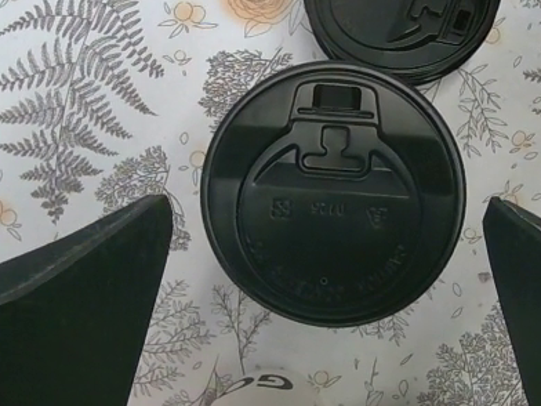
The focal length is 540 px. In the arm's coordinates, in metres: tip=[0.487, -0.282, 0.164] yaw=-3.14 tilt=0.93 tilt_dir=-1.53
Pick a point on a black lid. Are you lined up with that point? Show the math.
Black lid: pixel (333, 195)
Spot straight below the gripper: (333, 205)
Offset right in the picture ≈ -0.001 m
Offset up in the picture ≈ 0.003 m
Picture right, in the arm's axes = (cos(yaw), sin(yaw)) = (cos(-3.14), sin(-3.14)) = (-1.000, -0.002)
Picture up, in the arm's axes = (-sin(yaw), cos(yaw)) = (0.002, -1.000)
Move = offset right × picture right + offset up × picture up = -0.001 × (-1.000, -0.002) + 0.003 × (0.002, -1.000) = (0.001, -0.003) m
Goal = tip + move = (0.487, -0.282) + (0.001, -0.003) = (0.488, -0.285) m
Length of the move = √(0.001² + (-0.003)²) = 0.003 m
Lined up (within 0.02 m)? 0.003 < 0.02, so yes
